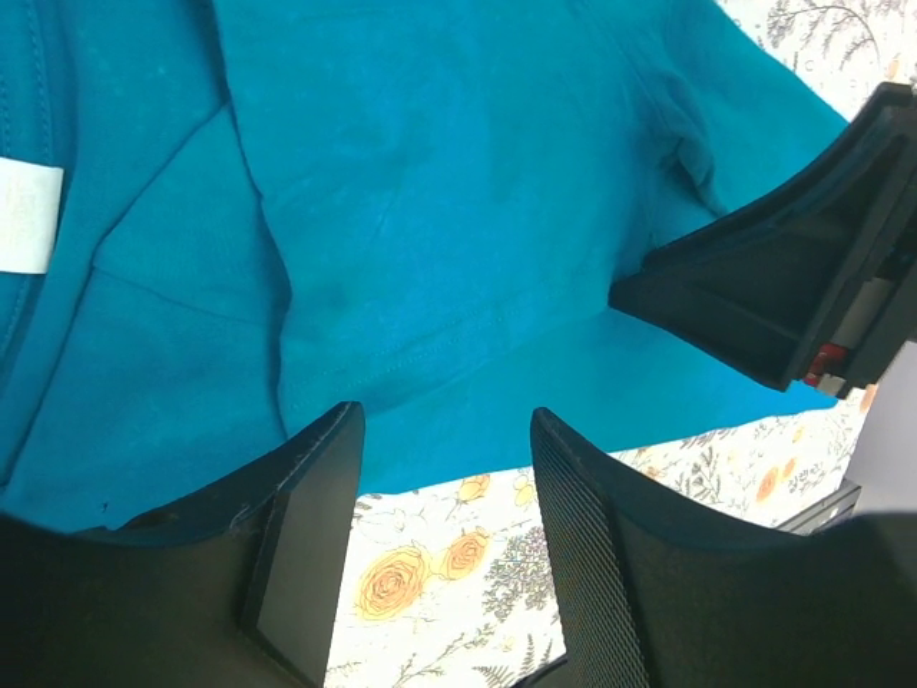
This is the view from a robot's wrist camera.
[request] From the jaws, how far left or right is the blue fabric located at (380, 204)?
a) 2.0cm right
b) 2.0cm left
[reply] b)
[request] From the jaws, how far left or right is the white label?
a) 9.4cm right
b) 9.4cm left
[reply] b)
[request] From where this photo was taken, how far away is the white label?
a) 48.1cm
b) 12.7cm
c) 93.7cm
d) 24.7cm
[reply] b)
